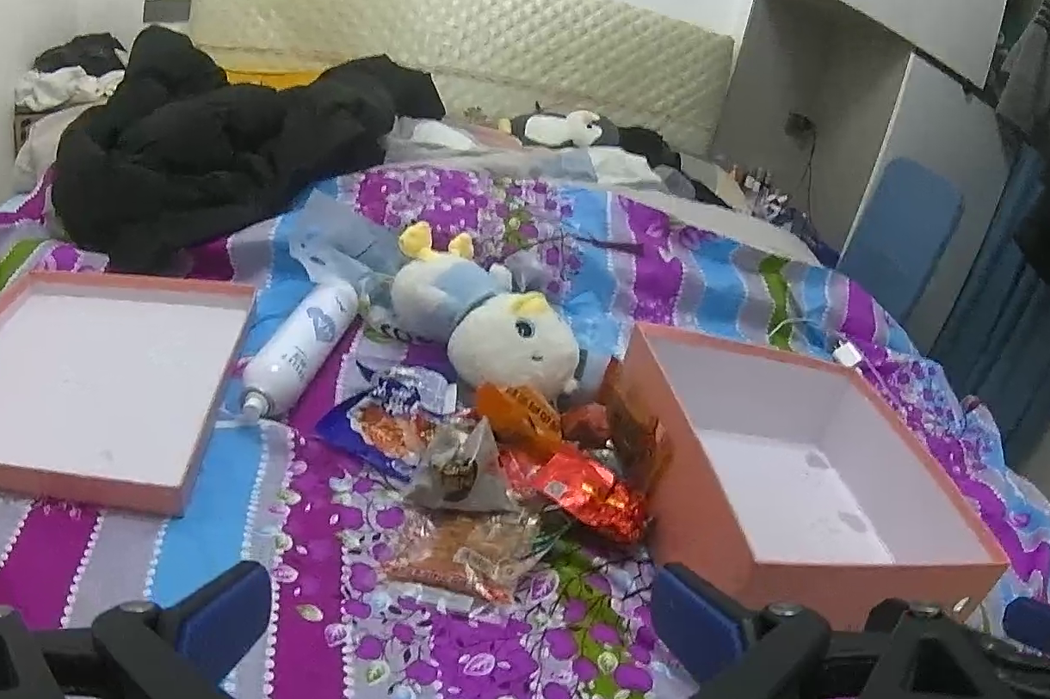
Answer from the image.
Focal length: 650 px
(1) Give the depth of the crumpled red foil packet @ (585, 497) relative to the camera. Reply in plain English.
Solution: The distance between the lens and the crumpled red foil packet @ (585, 497) is 510 millimetres.
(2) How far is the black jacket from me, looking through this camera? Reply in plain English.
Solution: The image puts the black jacket at a depth of 830 millimetres.
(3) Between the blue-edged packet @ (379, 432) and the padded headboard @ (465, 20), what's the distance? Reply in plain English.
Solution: The estimated distance from the padded headboard to the blue-edged packet @ (379, 432) is 1782 millimetres.
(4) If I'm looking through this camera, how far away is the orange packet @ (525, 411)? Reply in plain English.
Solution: Measured from the camera, the orange packet @ (525, 411) is 562 millimetres away.
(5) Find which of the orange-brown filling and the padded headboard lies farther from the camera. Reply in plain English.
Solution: For the orange-brown filling versus the padded headboard, the deeper object is the padded headboard.
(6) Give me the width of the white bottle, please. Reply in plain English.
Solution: A grasp on the white bottle requires a jaw opening of about 58 millimetres.
